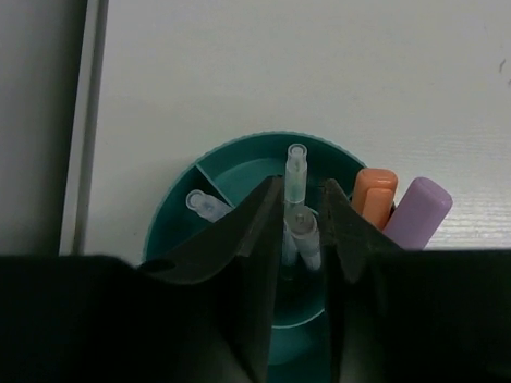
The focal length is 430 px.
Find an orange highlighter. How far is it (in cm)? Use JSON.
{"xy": [374, 195], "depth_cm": 23.1}
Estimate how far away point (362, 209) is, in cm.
23.6
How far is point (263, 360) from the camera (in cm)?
9.6
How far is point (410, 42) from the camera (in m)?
0.38
